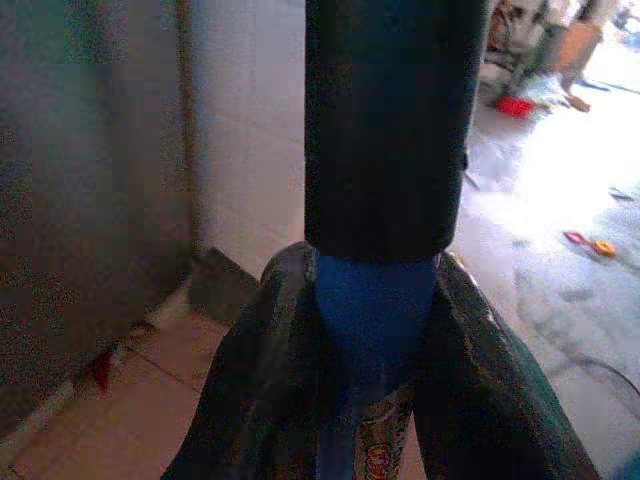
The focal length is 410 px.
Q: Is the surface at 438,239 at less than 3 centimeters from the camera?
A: no
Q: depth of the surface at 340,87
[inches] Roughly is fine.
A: approx. 2 inches
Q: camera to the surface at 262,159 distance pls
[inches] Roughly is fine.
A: approx. 34 inches
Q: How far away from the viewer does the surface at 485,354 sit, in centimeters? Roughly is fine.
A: approx. 6 centimeters
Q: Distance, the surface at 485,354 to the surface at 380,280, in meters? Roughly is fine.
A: approx. 0.02 meters
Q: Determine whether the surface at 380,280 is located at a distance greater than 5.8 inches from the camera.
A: no
